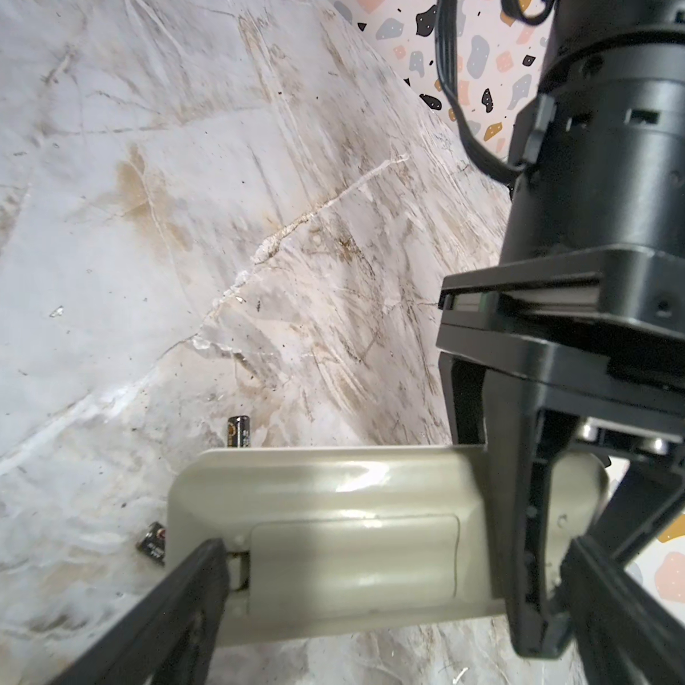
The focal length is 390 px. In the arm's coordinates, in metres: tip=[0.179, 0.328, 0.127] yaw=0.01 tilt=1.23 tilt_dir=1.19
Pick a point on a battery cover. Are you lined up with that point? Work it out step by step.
Battery cover: at (351, 560)
Where the gripper would land if lowered vertically: (366, 561)
Error right in the picture ≈ -0.002 m
Error up in the picture ≈ 0.001 m
Picture right, in the arm's axes = (cos(yaw), sin(yaw)) = (cos(0.01), sin(0.01)) = (1.000, 0.010)
Picture up, in the arm's axes = (-sin(yaw), cos(yaw)) = (-0.010, 1.000)
Move = error right × picture right + error up × picture up = -0.002 × (1.000, 0.010) + 0.001 × (-0.010, 1.000) = (-0.002, 0.001) m
New position = tip + move = (0.179, 0.328) + (-0.002, 0.001) = (0.177, 0.329) m
Distance to move = √((-0.002)² + 0.001²) = 0.002 m
Lined up (within 0.02 m)? 0.002 < 0.02, so yes
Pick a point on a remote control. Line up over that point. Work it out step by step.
Remote control: at (333, 492)
Where the gripper would land if lowered vertically: (366, 561)
Error right in the picture ≈ -0.011 m
Error up in the picture ≈ 0.014 m
Picture right, in the arm's axes = (cos(yaw), sin(yaw)) = (cos(0.01), sin(0.01)) = (1.000, 0.010)
Picture up, in the arm's axes = (-sin(yaw), cos(yaw)) = (-0.010, 1.000)
Move = error right × picture right + error up × picture up = -0.011 × (1.000, 0.010) + 0.014 × (-0.010, 1.000) = (-0.011, 0.014) m
New position = tip + move = (0.179, 0.328) + (-0.011, 0.014) = (0.168, 0.342) m
Distance to move = √((-0.011)² + 0.014²) = 0.018 m
Already lined up (within 0.02 m)? 0.018 < 0.02, so yes
